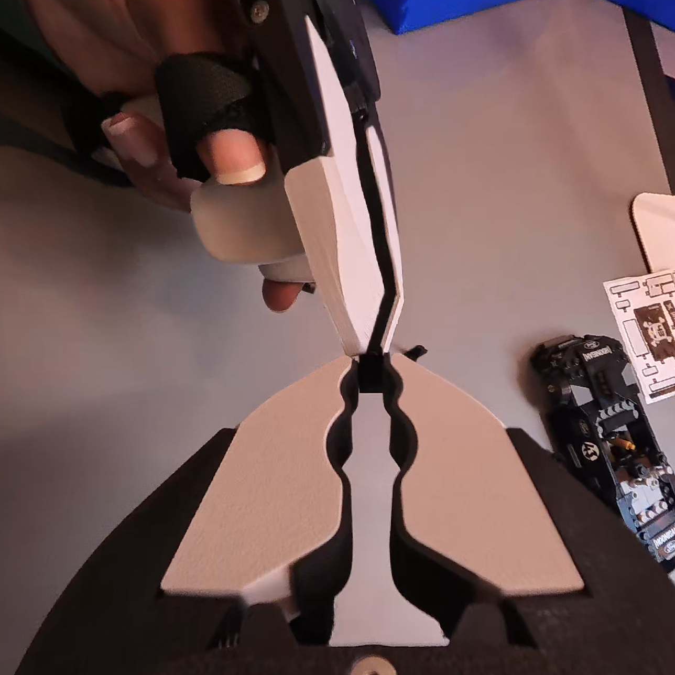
Q: Estimate how far from the lens the spot at pixel (x=188, y=554) is.
A: 67 mm
Q: Let me know whether the spot at pixel (x=531, y=397) is farther from the camera than 200 mm.
A: Yes
Q: I'm trying to figure out how much farther back the spot at pixel (x=470, y=157) is than the spot at pixel (x=80, y=309). Any idea?
A: 125 mm
Q: How far away does the spot at pixel (x=602, y=58) sit from the point where this was shot?
A: 459 mm
Q: Can you tell how far the spot at pixel (x=641, y=499) is from the camera?
A: 256 mm
Q: Taking depth into account, what's the distance between the spot at pixel (x=531, y=397) and the spot at pixel (x=635, y=17)?
A: 516 mm
Q: Please determine how far apart the spot at pixel (x=80, y=309) and the spot at pixel (x=470, y=157) are.
A: 291 mm
